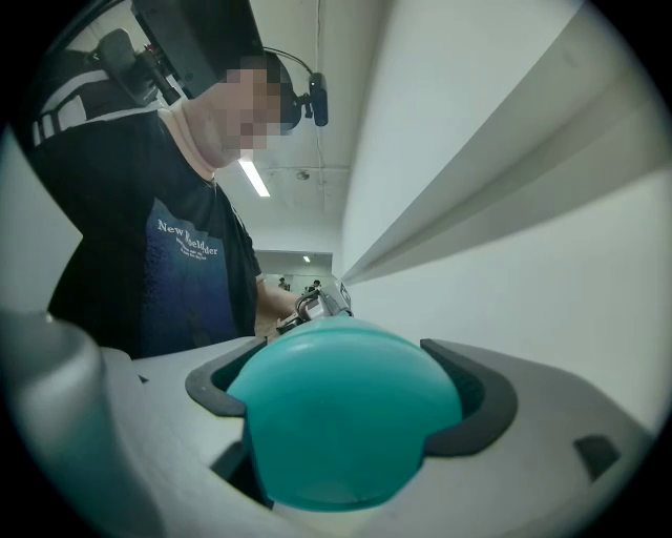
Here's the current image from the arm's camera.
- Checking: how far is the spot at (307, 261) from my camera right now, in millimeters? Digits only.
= 7424
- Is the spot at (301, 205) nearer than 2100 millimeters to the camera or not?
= No
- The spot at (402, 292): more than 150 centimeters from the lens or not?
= No
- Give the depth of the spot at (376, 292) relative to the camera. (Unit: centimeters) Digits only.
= 132.8
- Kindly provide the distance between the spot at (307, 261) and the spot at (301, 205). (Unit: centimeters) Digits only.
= 408.3
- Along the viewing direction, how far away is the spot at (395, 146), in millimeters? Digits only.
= 560
